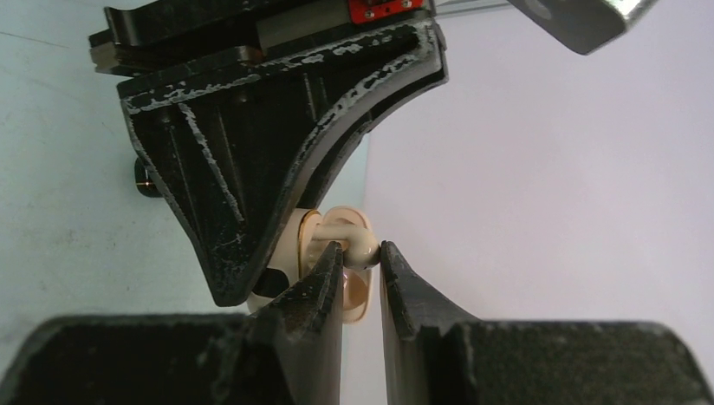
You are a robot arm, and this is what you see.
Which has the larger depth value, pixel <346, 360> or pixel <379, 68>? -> pixel <346, 360>
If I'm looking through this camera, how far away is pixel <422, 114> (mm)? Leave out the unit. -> 848
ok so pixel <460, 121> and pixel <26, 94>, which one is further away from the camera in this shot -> pixel <460, 121>
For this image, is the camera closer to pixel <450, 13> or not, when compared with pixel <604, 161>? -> no
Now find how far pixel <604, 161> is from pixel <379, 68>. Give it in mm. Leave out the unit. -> 754
